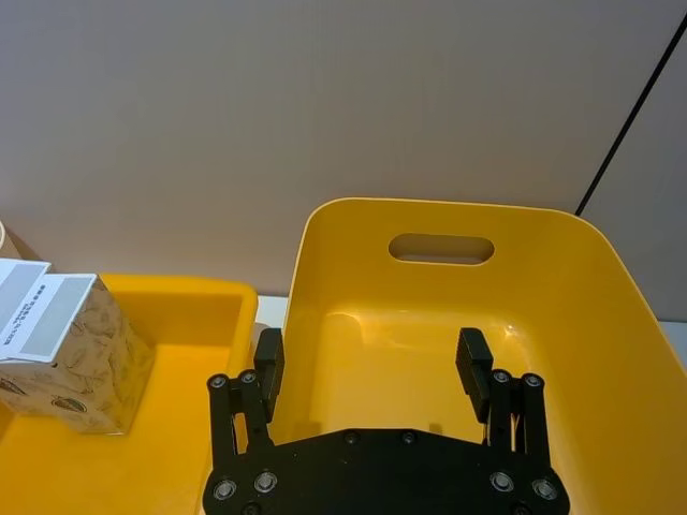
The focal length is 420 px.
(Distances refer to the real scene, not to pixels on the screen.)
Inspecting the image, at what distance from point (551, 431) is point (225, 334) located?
25.2 centimetres

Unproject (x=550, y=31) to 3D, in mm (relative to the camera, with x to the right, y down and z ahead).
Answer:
(106, -117, 215)

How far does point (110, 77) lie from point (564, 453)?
15.12 inches

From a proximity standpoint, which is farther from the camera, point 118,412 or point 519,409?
point 118,412

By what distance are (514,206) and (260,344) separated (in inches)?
8.63

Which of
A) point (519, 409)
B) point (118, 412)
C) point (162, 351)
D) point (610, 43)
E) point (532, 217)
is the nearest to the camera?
point (519, 409)

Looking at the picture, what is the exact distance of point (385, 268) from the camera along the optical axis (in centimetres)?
34.0

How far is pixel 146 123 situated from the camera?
10.53 inches

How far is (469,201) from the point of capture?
0.982 feet

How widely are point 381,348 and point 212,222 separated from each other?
6.68 inches

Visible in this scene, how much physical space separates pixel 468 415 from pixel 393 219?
159mm

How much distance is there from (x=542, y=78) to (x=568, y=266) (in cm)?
14.1

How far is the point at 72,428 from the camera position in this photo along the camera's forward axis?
0.278m

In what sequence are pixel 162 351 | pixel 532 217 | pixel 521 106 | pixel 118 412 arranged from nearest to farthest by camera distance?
pixel 521 106 → pixel 118 412 → pixel 532 217 → pixel 162 351

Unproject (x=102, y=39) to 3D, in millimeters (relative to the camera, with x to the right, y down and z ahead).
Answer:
(-134, -121, 231)

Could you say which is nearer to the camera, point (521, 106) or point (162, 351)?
point (521, 106)

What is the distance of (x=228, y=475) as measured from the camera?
11.3 cm

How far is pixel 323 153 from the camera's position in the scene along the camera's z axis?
0.277 meters

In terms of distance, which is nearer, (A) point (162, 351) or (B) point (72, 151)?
(B) point (72, 151)

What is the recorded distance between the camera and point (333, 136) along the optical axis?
267mm

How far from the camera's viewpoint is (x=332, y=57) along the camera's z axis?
0.232 m

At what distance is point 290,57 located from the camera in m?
0.233

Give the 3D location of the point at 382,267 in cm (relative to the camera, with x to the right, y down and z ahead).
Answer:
(3.0, 0.8, 34.0)
